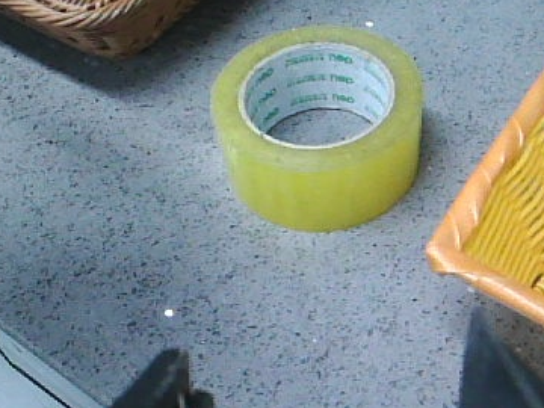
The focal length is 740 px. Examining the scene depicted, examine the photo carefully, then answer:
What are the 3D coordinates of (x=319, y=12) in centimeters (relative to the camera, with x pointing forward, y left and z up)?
(50.1, -3.2, 12.9)

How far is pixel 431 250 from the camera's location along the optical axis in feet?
0.944

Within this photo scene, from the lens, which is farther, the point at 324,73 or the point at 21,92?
the point at 21,92

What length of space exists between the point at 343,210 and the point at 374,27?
0.547 feet

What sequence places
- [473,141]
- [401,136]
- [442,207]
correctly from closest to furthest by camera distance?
[401,136] → [442,207] → [473,141]

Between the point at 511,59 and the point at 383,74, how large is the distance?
11.1 centimetres

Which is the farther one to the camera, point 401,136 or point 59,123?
point 59,123

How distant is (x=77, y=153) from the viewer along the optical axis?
44.2 centimetres

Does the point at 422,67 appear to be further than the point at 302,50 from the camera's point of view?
Yes

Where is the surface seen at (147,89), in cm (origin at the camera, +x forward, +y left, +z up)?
(47.1, 7.8, 7.1)

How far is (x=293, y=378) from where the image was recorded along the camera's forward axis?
0.337m

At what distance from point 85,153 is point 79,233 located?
0.194 ft

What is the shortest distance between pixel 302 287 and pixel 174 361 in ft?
0.860

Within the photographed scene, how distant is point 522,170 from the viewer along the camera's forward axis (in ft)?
1.068

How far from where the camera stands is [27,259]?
397mm

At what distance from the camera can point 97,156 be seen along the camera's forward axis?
439mm

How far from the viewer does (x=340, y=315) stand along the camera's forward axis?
0.354 m

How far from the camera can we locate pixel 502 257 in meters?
0.314

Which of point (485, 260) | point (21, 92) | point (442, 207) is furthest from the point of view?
point (21, 92)

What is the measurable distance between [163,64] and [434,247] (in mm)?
260

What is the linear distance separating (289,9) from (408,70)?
0.484 ft

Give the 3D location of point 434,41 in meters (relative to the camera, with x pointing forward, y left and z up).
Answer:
(0.472, -0.104, 0.104)

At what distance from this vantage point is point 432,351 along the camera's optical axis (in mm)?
337
